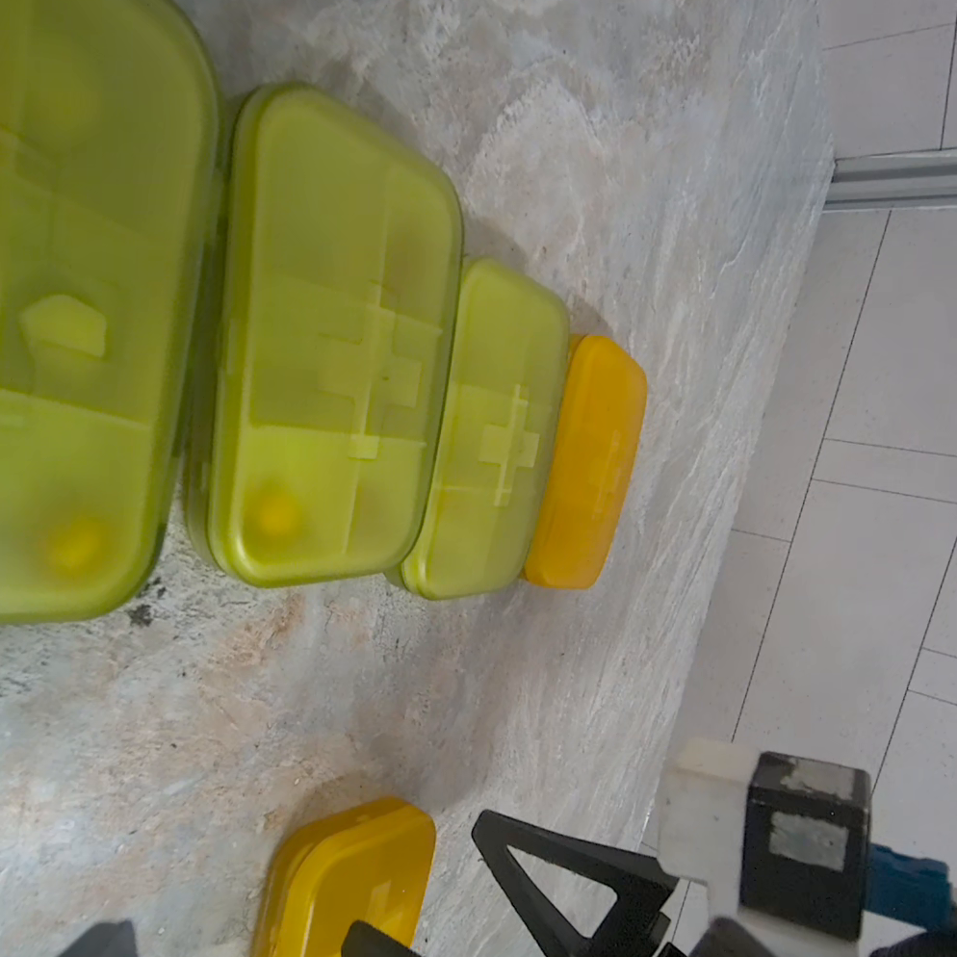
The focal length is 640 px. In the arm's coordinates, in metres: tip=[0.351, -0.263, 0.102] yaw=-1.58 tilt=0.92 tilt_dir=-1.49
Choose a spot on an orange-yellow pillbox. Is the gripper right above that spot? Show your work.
Orange-yellow pillbox: pixel (605, 395)
Going straight down, the gripper lands at: (110, 724)
Error right in the image ≈ 0.198 m
Error up in the image ≈ 0.046 m
Image right, in the arm's axes = (cos(yaw), sin(yaw)) = (cos(-1.58), sin(-1.58)) = (-0.009, -1.000)
Image up, in the arm's axes = (-sin(yaw), cos(yaw)) = (1.000, -0.009)
Move = error right × image right + error up × image up = 0.198 × (-0.009, -1.000) + 0.046 × (1.000, -0.009) = (0.044, -0.198) m
New position = tip + move = (0.351, -0.263) + (0.044, -0.198) = (0.395, -0.461) m
Distance to move = √(0.044² + (-0.198)²) = 0.203 m
Lined up (within 0.02 m)? 0.203 ≥ 0.02, so no
